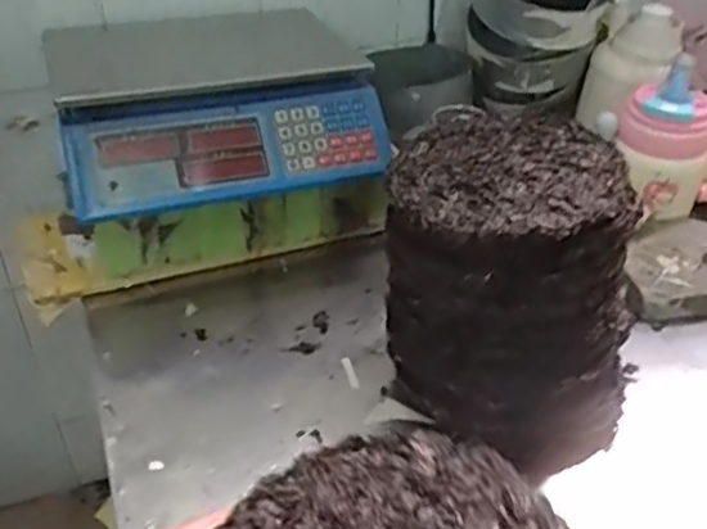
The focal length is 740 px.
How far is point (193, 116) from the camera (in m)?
0.841
